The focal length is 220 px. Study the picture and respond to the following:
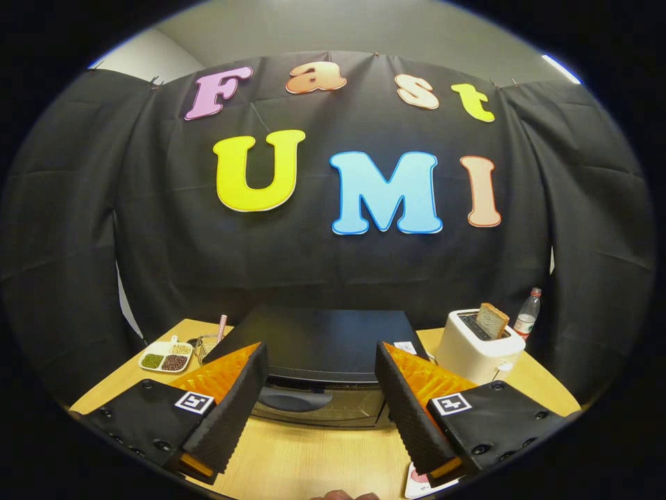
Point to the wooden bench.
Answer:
[309,457]

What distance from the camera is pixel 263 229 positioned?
0.669 m

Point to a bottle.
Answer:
(528, 314)

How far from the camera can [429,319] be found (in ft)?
2.312

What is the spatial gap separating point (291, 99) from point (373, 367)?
90.5cm

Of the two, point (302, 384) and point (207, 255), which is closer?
point (302, 384)

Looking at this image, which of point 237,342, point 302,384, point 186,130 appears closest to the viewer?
point 302,384

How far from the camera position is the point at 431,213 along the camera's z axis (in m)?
0.660

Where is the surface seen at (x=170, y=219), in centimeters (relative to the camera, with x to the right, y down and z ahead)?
(-59.6, -13.1, 65.2)

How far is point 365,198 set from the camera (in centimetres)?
65.9

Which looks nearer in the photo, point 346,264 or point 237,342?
point 237,342

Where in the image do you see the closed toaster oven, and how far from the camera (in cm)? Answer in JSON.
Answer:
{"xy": [322, 376], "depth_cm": 24.5}

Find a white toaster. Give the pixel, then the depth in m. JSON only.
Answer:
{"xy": [472, 350], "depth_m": 0.321}

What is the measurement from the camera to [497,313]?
0.354m

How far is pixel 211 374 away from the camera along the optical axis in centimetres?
8.5

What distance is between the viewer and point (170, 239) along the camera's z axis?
0.660 meters

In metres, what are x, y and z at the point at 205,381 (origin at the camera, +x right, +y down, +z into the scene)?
(-0.063, 0.074, 0.077)

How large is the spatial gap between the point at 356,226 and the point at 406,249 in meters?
0.176

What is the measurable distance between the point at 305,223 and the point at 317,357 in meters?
0.474

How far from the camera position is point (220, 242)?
67.0cm

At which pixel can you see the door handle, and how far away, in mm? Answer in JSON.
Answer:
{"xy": [288, 399], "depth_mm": 201}

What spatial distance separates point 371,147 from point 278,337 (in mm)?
656
